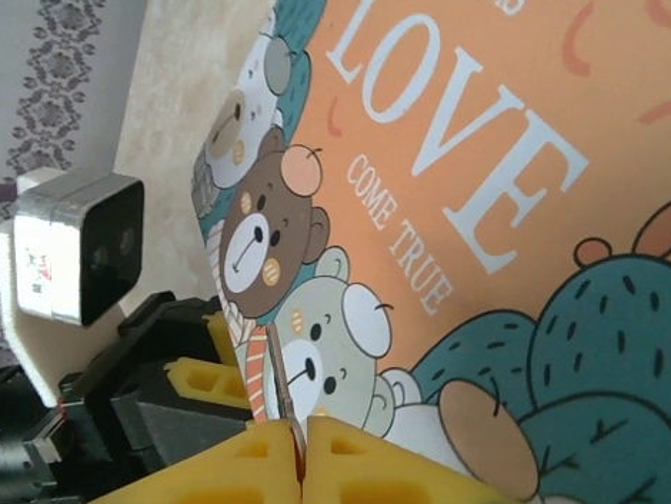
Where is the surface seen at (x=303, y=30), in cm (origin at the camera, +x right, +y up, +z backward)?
(-1.0, 6.6, -16.6)

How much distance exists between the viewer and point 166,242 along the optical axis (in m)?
0.440

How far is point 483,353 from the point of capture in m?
0.101

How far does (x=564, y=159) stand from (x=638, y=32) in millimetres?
21

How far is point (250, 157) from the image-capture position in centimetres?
18.0

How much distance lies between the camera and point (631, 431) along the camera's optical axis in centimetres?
8.0

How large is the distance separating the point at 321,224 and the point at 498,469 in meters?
0.072

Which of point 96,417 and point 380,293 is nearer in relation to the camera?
point 380,293

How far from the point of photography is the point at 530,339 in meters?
0.094

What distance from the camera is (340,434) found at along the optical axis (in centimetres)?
8.4

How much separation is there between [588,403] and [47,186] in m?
0.155

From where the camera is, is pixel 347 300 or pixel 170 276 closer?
pixel 347 300

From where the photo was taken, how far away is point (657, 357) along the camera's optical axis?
0.079 meters

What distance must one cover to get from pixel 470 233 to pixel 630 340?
0.034 m

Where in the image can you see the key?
(284, 396)

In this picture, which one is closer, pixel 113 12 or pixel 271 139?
pixel 271 139

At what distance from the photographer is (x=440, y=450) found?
0.342 feet

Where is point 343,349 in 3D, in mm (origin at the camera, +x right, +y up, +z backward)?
(2, -22, -131)
